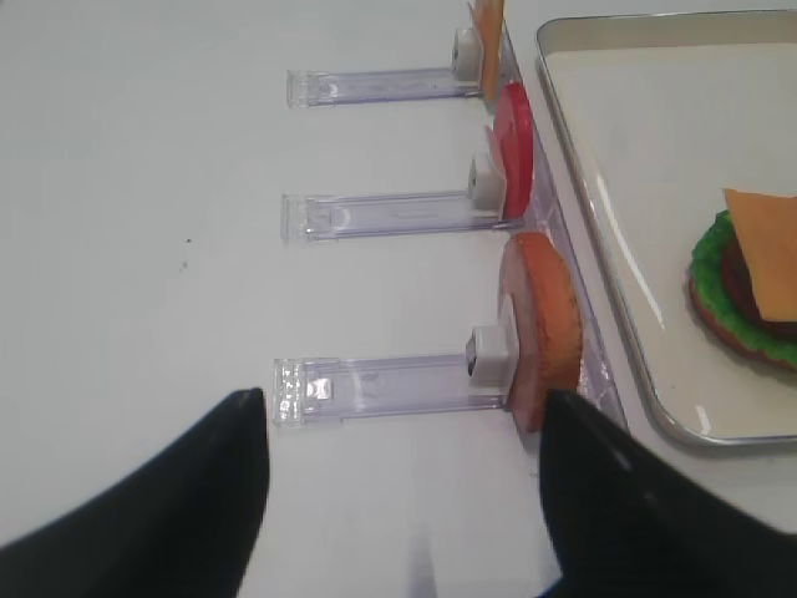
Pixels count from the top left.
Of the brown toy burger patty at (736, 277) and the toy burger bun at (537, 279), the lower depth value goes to the toy burger bun.
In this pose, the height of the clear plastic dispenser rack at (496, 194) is 8 cm.
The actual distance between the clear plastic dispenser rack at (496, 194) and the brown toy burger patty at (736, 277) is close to 14 cm.
